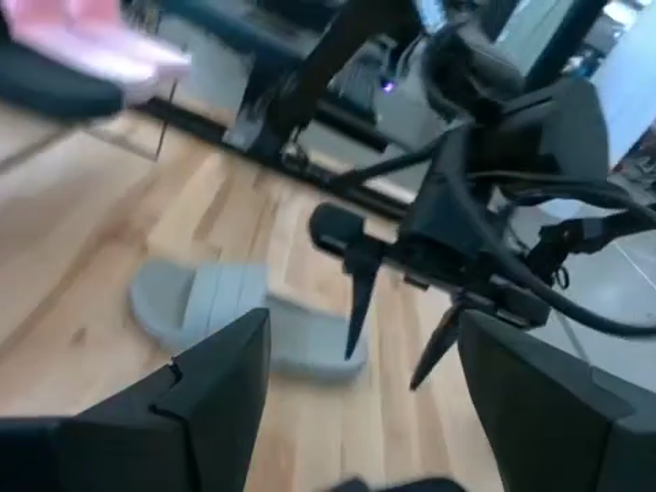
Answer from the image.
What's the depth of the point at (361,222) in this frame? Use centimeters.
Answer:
34.9
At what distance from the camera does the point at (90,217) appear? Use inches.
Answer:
19.2
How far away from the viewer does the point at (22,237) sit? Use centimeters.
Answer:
42.5
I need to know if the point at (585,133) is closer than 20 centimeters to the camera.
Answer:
no
